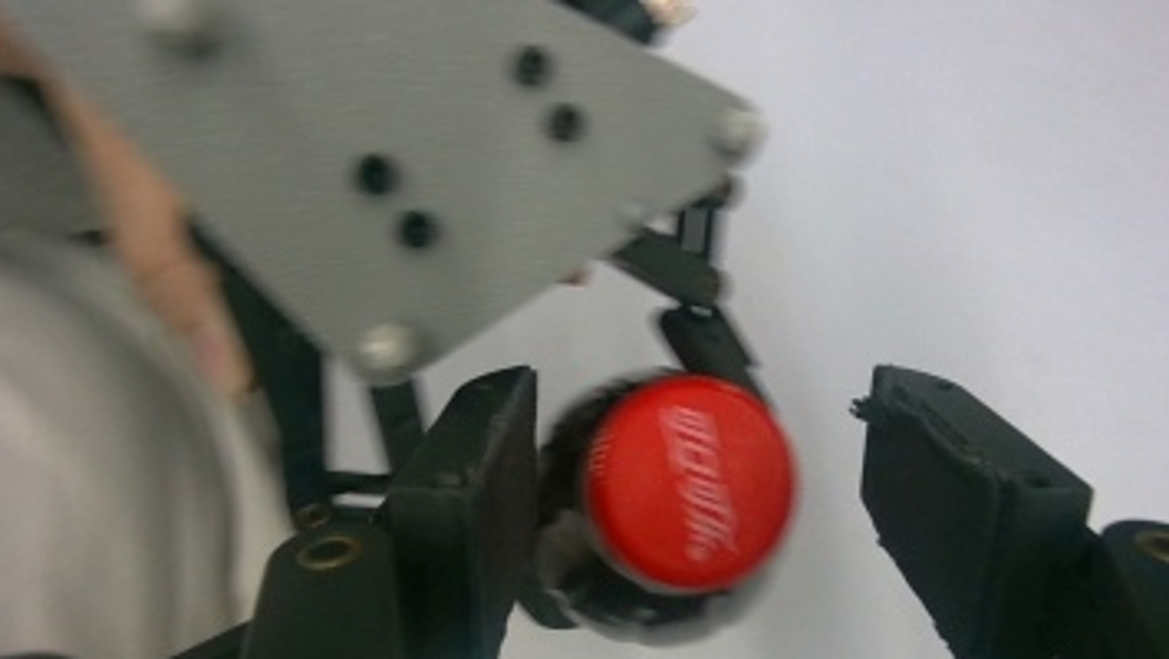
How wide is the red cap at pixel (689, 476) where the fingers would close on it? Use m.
0.026m
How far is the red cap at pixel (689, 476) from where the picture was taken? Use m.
0.091m
